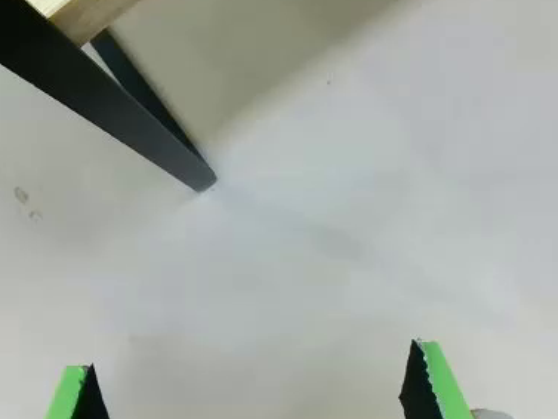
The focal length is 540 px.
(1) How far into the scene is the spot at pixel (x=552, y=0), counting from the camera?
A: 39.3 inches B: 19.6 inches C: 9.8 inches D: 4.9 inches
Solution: C: 9.8 inches
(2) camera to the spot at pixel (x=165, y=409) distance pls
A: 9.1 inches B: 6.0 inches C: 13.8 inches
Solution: A: 9.1 inches
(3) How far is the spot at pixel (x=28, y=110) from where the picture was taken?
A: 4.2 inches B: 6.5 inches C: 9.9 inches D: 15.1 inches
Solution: C: 9.9 inches
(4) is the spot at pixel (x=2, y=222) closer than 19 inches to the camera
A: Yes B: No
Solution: A: Yes
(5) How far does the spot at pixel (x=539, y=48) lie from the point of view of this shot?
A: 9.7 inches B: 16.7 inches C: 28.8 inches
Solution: A: 9.7 inches
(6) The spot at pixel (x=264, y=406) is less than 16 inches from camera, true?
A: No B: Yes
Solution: B: Yes
